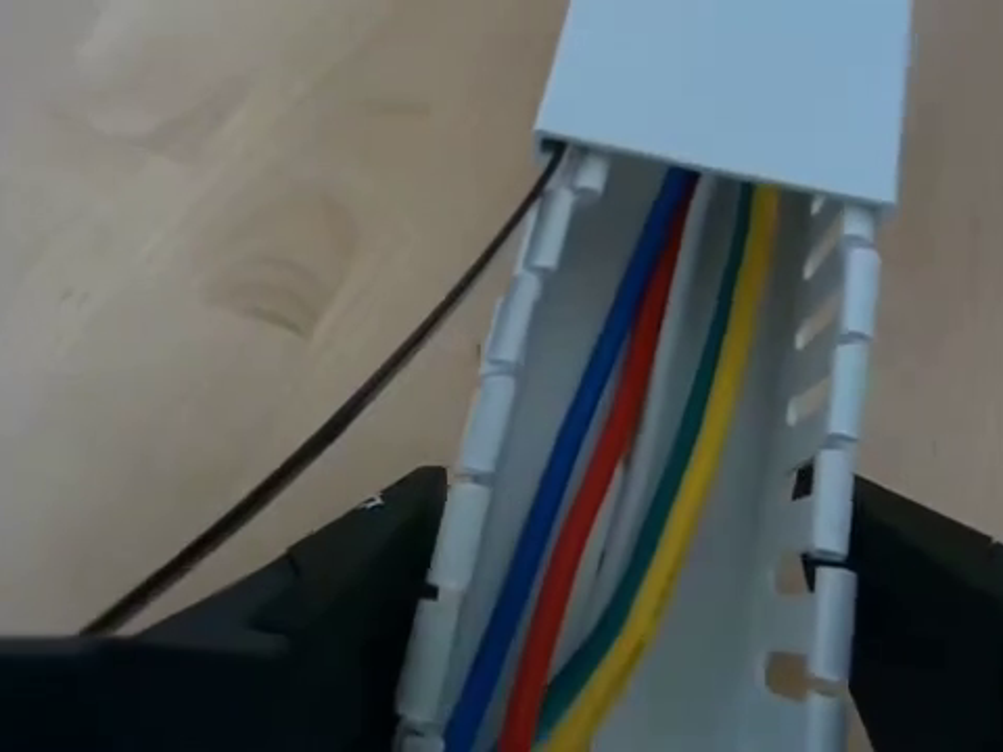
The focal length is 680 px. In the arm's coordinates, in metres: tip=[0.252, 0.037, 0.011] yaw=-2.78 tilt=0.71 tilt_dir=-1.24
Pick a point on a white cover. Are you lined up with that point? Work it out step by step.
White cover: pixel (734, 84)
Where the gripper would land if lowered vertically: (608, 512)
Offset right in the image: about 0.015 m
Offset up in the image: about 0.055 m
Image right, in the arm's axes = (cos(yaw), sin(yaw)) = (cos(-2.78), sin(-2.78)) = (-0.935, -0.354)
Image up, in the arm's axes = (-sin(yaw), cos(yaw)) = (0.354, -0.935)
Move = offset right * image right + offset up * image up = 0.015 * (-0.935, -0.354) + 0.055 * (0.354, -0.935) = (0.005, -0.057) m
Goal = tip + move = (0.252, 0.037) + (0.005, -0.057) = (0.257, -0.020) m
Length of the move = sqrt(0.005^2 + (-0.057)^2) = 0.057 m
Lined up (within 0.02 m)? 0.057 >= 0.02, so no
